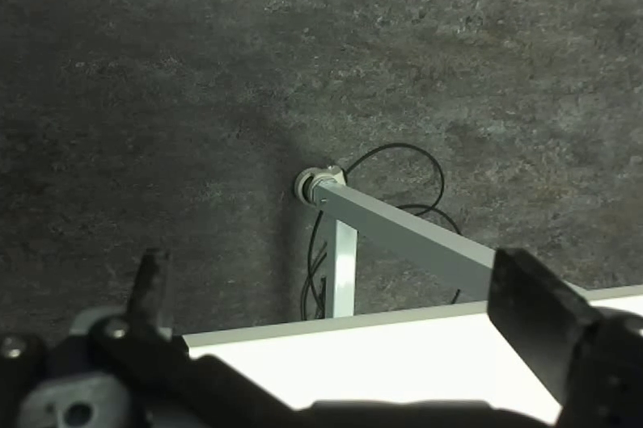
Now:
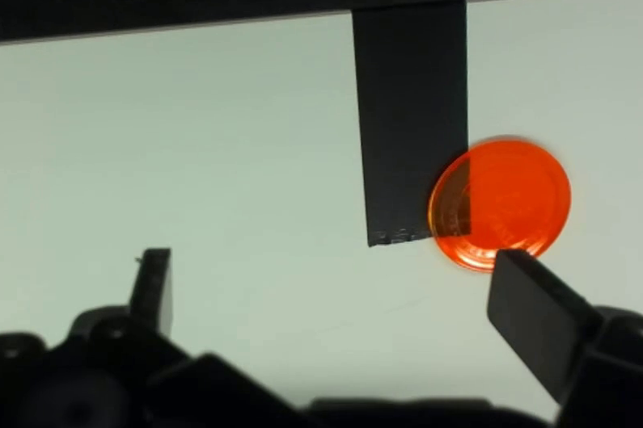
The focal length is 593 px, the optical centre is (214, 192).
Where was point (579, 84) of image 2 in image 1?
hidden
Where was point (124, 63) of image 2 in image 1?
out of view
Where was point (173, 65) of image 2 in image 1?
hidden
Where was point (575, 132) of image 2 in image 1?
hidden
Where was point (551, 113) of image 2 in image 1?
hidden
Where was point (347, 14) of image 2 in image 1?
hidden
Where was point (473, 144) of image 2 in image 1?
hidden
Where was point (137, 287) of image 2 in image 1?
on the gripper
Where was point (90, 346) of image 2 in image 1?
on the gripper
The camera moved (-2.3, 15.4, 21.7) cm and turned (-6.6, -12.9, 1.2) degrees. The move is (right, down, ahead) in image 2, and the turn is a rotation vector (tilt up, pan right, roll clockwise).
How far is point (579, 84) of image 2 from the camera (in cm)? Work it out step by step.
Match in image 1: hidden, so can't triangulate
Depth by eye ≈ 27.4 cm
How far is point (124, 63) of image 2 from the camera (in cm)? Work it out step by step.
Match in image 1: out of view, so can't triangulate
Depth by eye ≈ 26.4 cm
